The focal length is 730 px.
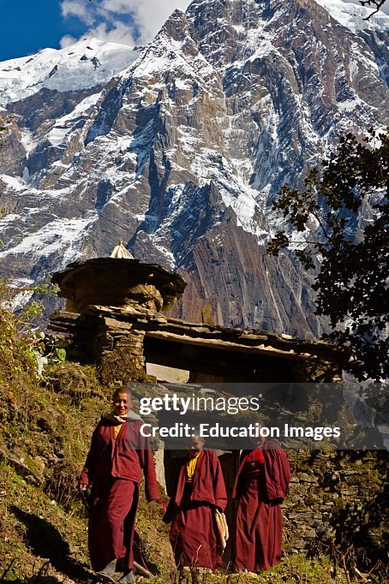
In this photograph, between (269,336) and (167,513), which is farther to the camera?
(269,336)

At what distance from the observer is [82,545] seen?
876 cm

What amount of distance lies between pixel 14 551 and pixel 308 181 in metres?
8.63

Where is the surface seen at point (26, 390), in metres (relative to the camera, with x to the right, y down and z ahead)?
(-2.46, 1.43, 10.64)

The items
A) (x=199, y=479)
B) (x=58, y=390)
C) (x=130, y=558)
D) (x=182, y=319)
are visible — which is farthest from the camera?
(x=182, y=319)

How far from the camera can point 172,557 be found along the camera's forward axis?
986 cm

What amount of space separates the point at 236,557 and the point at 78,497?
7.70 feet

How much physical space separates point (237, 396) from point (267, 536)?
15.9 ft

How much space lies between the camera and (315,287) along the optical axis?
13369 mm

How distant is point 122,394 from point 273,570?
13.0ft

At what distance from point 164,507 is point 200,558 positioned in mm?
2553

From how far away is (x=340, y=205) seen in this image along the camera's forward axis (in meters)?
13.7

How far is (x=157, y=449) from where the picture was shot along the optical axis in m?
12.8

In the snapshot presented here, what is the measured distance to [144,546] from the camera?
9.59 metres

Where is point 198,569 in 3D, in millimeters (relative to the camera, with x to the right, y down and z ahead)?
(41, 3029, 8024)

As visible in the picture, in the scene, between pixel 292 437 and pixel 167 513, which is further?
pixel 292 437

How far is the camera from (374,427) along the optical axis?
14.4 meters

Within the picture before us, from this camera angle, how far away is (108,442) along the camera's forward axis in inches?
319

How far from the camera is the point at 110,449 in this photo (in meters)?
8.04

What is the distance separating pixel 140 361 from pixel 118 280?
13.7 ft

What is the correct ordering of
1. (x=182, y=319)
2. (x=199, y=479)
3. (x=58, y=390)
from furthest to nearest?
1. (x=182, y=319)
2. (x=58, y=390)
3. (x=199, y=479)

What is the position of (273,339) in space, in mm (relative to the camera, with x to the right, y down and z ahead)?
(1704, 1020, 15688)

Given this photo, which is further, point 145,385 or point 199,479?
point 145,385
